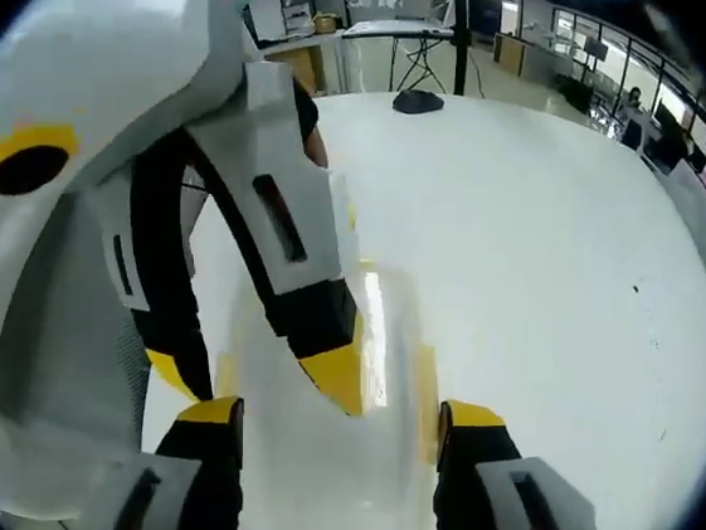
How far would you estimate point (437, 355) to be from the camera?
19.6cm

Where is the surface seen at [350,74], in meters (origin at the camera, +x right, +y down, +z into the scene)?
(0.006, -1.423, 1.618)

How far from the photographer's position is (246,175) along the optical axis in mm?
63

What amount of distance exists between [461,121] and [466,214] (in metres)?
0.25

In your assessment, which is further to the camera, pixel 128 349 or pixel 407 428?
pixel 128 349

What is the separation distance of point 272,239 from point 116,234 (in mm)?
73

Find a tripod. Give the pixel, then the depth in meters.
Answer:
[418, 102], 0.416 meters

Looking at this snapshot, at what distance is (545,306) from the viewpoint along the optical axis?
207 mm

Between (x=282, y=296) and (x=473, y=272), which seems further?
(x=473, y=272)

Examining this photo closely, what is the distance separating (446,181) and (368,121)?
0.644 feet

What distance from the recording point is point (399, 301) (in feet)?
0.73

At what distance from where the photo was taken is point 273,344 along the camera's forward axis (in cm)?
21.0

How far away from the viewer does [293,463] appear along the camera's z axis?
0.506ft

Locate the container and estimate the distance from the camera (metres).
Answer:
(346,480), 0.146 metres

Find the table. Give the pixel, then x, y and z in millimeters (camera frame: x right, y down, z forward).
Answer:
(536, 267), at (194, 1, 231)

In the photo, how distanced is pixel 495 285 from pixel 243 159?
0.23 m

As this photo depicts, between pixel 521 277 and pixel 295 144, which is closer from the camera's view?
pixel 295 144

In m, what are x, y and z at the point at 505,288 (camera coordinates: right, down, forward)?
(0.145, 0.021, 0.222)

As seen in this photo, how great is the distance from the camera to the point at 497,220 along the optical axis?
10.53 inches

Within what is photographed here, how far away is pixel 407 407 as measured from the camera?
0.574 feet
